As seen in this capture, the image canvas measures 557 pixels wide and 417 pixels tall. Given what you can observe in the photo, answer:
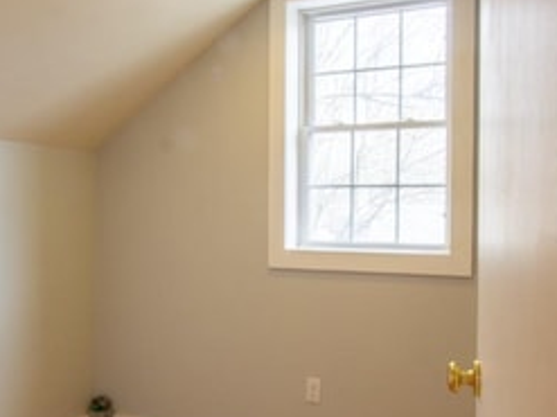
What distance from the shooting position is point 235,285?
10.1 feet

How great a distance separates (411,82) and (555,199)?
8.09ft

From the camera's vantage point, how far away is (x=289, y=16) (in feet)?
9.62

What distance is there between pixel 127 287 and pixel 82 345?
1.35ft

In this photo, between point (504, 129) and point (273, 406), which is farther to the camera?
point (273, 406)

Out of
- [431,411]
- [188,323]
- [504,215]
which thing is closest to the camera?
[504,215]

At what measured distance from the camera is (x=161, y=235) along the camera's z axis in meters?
3.25

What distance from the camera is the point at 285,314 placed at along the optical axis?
2979mm

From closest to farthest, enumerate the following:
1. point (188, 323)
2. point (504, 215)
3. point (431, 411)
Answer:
1. point (504, 215)
2. point (431, 411)
3. point (188, 323)

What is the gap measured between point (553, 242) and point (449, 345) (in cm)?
224

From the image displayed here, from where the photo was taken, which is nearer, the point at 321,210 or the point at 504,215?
the point at 504,215

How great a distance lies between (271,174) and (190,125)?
0.53m

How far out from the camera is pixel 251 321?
3.06 meters

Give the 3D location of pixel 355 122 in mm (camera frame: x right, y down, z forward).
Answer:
(362, -417, 3014)

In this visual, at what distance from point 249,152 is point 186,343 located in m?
1.04

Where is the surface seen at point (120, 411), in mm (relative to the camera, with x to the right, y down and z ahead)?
(-872, 1107, 3359)

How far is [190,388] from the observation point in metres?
3.18

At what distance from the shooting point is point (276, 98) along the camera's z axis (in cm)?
295

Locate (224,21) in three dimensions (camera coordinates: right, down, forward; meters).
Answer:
(-0.27, -0.91, 2.97)

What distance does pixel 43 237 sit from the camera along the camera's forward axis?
10.1 ft

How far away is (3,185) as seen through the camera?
2.87 metres

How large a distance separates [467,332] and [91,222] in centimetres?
204
